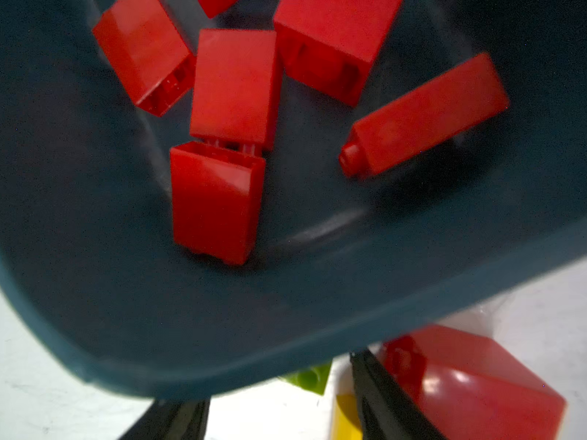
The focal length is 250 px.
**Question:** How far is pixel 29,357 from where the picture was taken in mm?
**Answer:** 135

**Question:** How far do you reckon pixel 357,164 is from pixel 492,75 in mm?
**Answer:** 40

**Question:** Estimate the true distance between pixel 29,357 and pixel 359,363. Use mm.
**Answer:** 187

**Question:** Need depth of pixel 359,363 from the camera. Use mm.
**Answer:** 78

